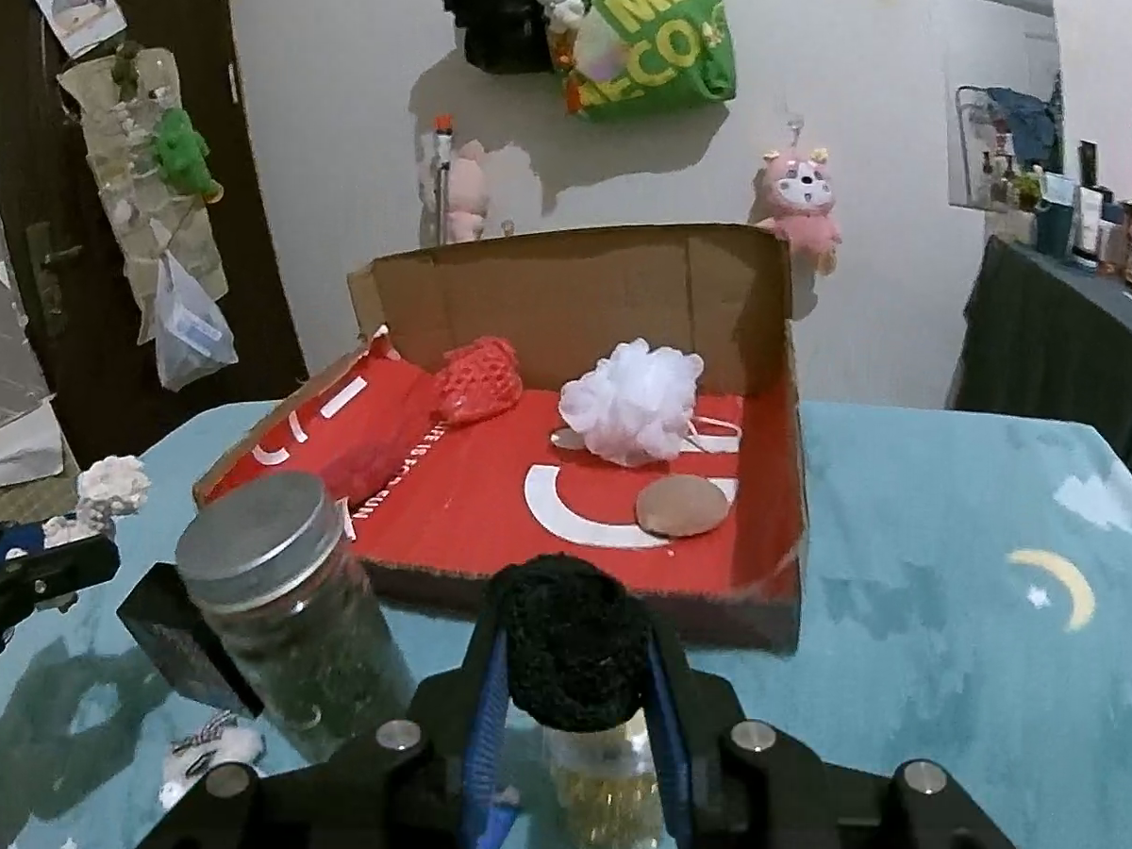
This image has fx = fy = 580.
Measuring distance in pixels from the image's bottom edge, which of the brown disc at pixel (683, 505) or the black soft scrunchie is farther? Format: JSON
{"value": "the brown disc"}
If pixel rows were numbered from the bottom of the photo upward, which of the black soft scrunchie or the brown disc would sit on a higher-numbered row? Format: JSON
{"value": "the brown disc"}
Using a heat-style depth colormap where near is light and far is dark, would the brown disc or the black soft scrunchie be the darker patch? Answer the black soft scrunchie or the brown disc. Format: JSON
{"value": "the brown disc"}
If an editor dragged the two together until they overlapped, respecting occlusion by depth, which of the black soft scrunchie or the brown disc would stay fully visible? Format: JSON
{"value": "the black soft scrunchie"}
